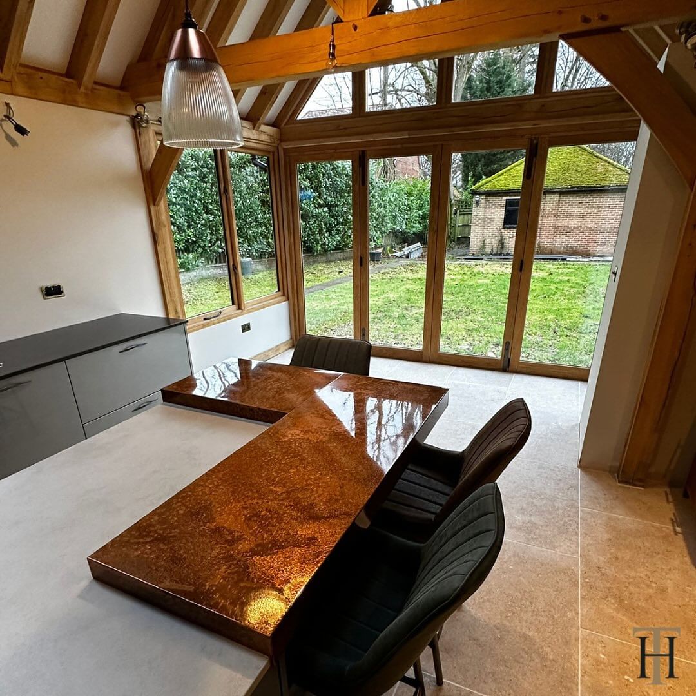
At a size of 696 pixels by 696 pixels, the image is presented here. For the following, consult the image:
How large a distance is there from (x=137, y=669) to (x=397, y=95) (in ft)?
14.4

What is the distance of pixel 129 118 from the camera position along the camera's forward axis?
3.01 meters

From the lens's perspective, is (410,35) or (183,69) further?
(410,35)

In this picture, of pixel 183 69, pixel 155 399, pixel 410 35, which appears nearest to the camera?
pixel 183 69

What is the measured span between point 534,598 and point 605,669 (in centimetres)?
32

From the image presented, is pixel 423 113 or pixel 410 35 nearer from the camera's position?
pixel 410 35

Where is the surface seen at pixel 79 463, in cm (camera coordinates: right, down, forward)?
(-93, 40, 139)

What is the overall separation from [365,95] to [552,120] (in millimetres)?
1742

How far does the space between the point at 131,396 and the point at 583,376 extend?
390 cm

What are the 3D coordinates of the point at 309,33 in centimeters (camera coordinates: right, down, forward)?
(-23, -185, 236)

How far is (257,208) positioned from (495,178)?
8.03ft

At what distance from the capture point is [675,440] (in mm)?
2373

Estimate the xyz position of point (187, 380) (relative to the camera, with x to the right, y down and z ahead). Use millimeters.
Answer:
(-790, 160, 1973)

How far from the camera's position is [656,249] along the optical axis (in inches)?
85.2

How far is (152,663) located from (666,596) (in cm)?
207

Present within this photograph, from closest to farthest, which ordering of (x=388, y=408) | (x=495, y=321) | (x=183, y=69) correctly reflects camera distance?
1. (x=183, y=69)
2. (x=388, y=408)
3. (x=495, y=321)

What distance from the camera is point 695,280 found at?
202 cm

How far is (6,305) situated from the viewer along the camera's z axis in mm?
2453

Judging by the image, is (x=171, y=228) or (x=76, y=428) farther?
(x=171, y=228)

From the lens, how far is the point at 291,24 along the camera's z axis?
345 cm

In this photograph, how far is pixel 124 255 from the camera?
3094 millimetres

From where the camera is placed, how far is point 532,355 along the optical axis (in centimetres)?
403

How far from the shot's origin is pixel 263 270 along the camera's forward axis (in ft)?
15.1
